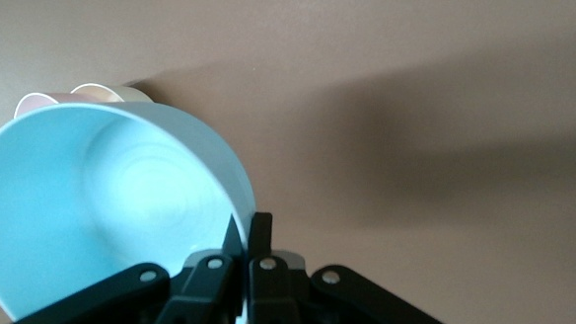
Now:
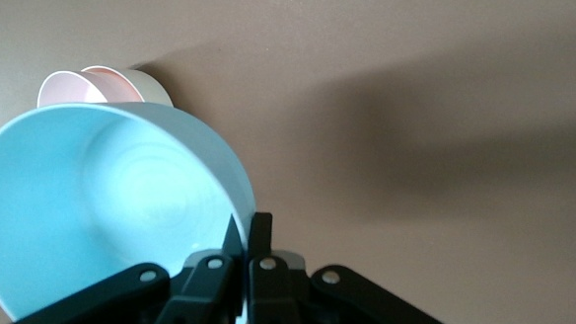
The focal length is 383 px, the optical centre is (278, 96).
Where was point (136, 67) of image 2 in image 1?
[129, 85]
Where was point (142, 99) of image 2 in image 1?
hidden
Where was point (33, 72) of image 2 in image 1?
[29, 81]
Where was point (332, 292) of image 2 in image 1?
on the gripper
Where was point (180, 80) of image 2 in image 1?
[171, 95]
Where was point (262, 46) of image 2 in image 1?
[250, 66]
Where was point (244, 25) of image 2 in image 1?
[233, 44]
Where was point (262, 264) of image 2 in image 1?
on the gripper
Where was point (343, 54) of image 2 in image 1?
[327, 77]
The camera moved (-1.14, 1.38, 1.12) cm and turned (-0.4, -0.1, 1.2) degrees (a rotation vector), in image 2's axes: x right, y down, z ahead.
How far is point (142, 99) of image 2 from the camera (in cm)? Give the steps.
In image 1: hidden, so can't triangulate
Depth by eye ≈ 33.6 cm
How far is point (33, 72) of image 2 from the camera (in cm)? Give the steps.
In image 1: (29, 81)
Lens distortion: small
With the camera's turn undone = (29, 81) rotated by (0.4, 0.1, -1.2) degrees = (30, 84)
Disparity in y = 84 - 72 = 12 px
Pixels from centre = 84 - 96 = -12 px
Depth = (focal length · move down - pixels from centre · move ahead) / disparity = (383 · 1.38 - (-12) · 1.12) / 12 = (528.54 - (-13.44)) / 12 = 541.98 / 12 = 45.2 cm
